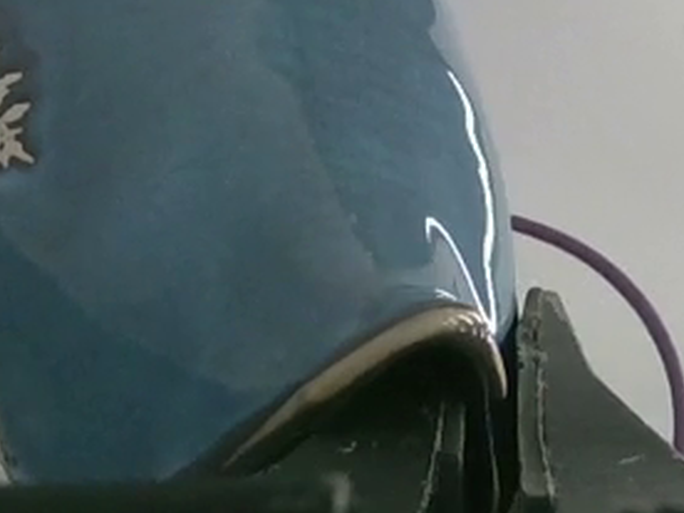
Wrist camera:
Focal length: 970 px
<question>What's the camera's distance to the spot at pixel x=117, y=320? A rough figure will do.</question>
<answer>I'd estimate 12 cm.</answer>
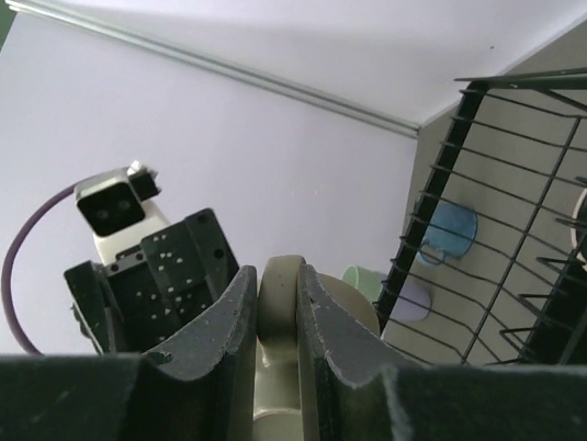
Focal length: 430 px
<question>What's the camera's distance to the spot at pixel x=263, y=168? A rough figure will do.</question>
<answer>I'd estimate 97 cm.</answer>
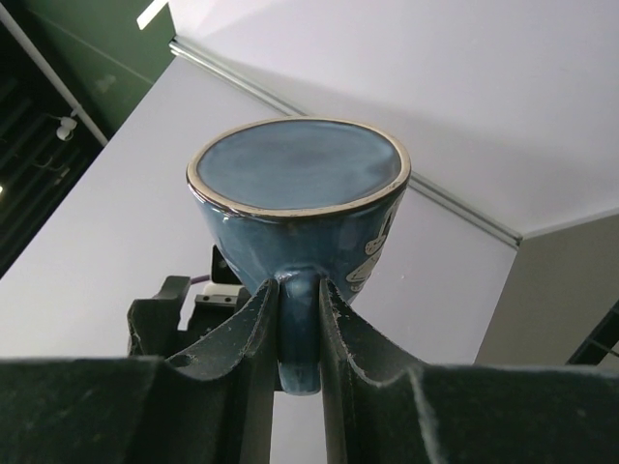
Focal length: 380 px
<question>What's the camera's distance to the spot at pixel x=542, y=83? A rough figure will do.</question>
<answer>I'd estimate 54 cm.</answer>
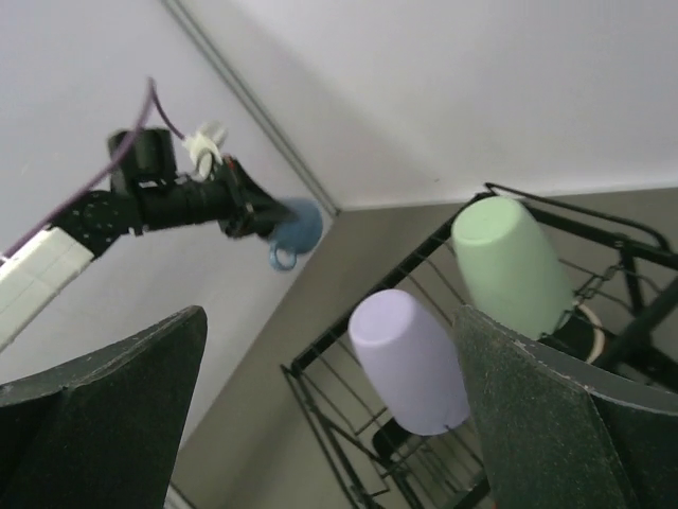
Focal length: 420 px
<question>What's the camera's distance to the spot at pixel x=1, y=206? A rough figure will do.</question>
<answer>I'd estimate 66 cm.</answer>
